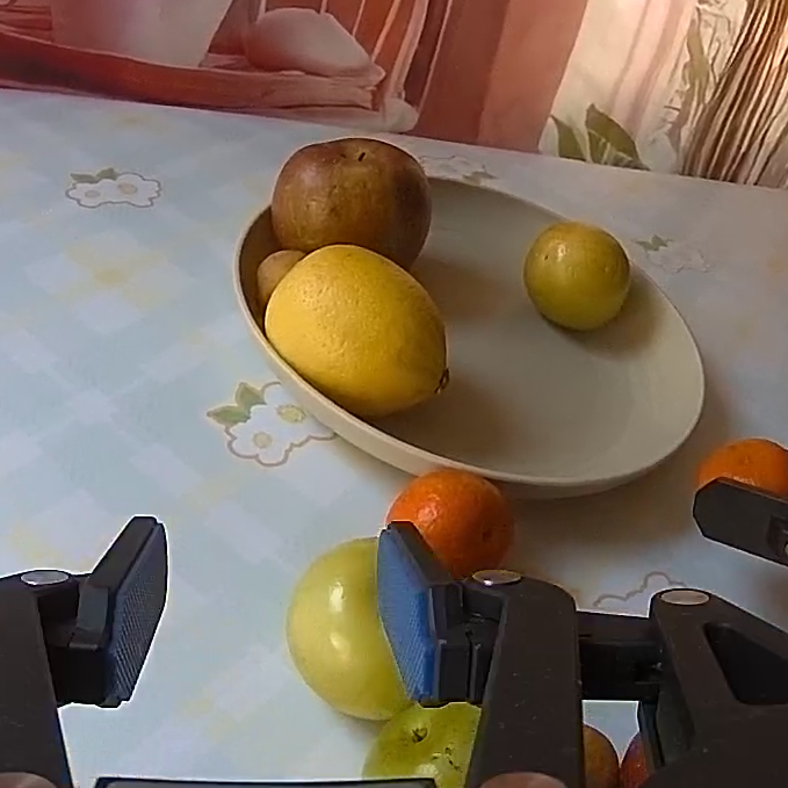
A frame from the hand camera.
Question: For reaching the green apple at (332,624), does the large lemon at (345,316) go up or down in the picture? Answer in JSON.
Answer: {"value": "down"}

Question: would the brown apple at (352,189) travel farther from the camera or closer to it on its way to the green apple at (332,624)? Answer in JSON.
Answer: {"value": "closer"}

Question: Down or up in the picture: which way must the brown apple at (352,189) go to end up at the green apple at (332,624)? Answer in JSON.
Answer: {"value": "down"}

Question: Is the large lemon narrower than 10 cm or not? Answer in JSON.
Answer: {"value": true}

